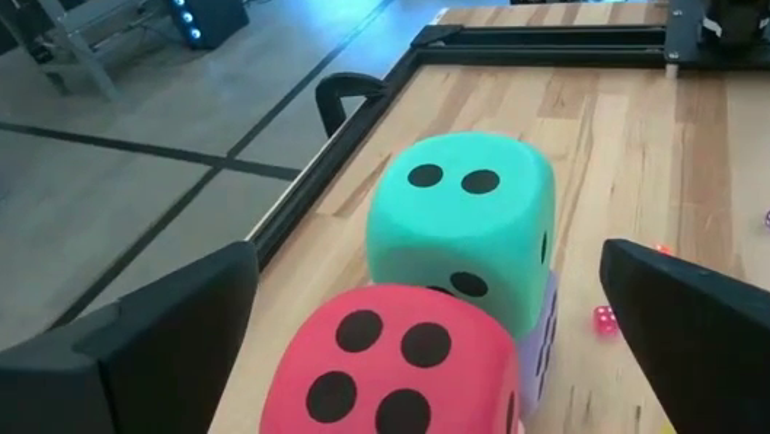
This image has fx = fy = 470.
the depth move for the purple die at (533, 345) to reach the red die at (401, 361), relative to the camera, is closer
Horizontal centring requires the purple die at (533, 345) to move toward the left.
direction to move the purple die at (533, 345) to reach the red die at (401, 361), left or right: left
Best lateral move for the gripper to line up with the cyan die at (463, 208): right.
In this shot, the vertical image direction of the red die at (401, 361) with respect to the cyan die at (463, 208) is down.
